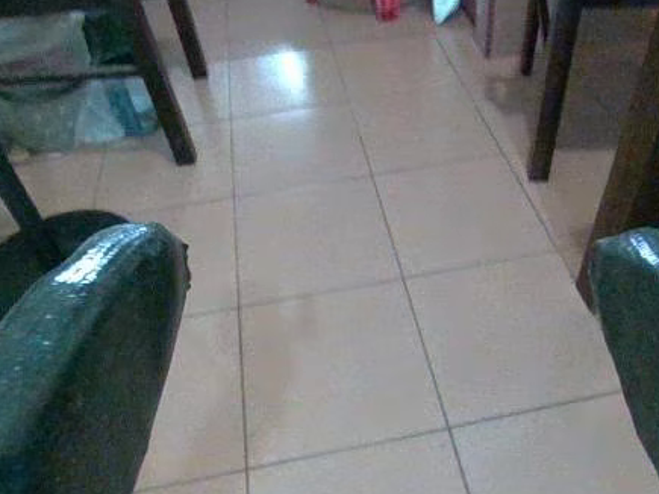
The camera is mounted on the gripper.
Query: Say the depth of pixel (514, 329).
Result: 927 millimeters
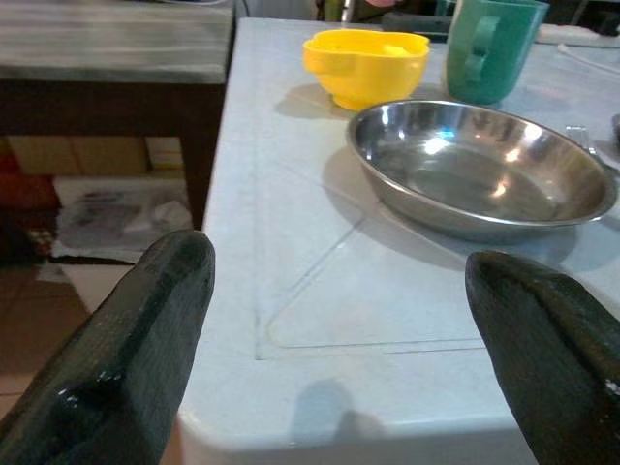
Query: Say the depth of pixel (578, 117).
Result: 391 millimeters
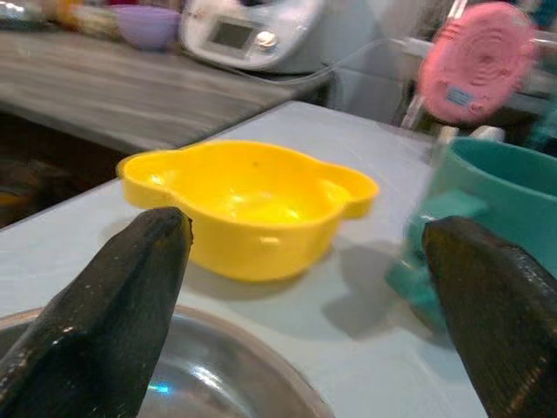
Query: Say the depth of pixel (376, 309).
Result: 206 millimeters
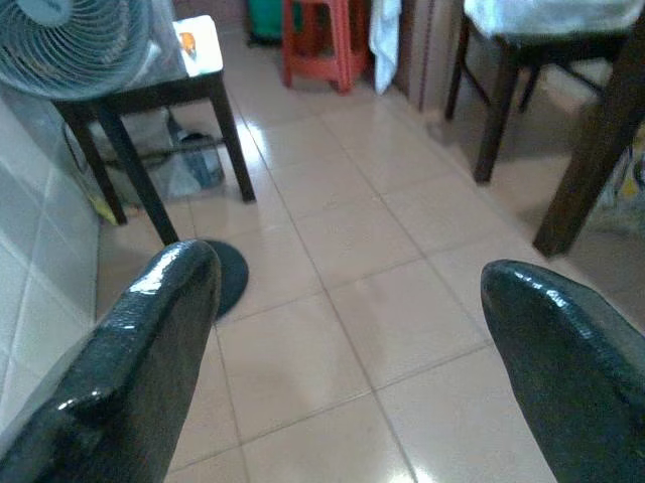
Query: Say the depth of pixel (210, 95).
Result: 965 millimeters
